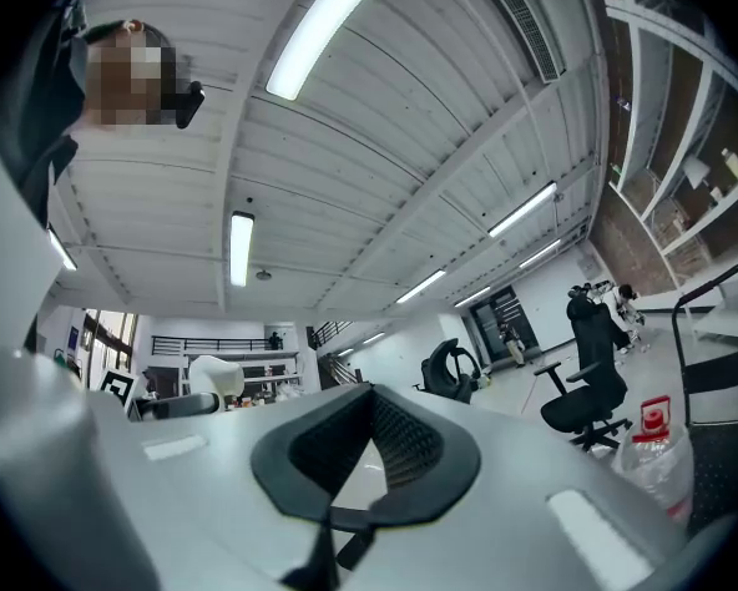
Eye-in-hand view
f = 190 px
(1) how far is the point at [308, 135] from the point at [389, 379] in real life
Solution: 18.7 ft.
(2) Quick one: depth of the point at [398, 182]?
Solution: 5.8 ft.
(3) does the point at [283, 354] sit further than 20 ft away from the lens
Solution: No.
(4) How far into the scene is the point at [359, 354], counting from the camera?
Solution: 20.4 ft.
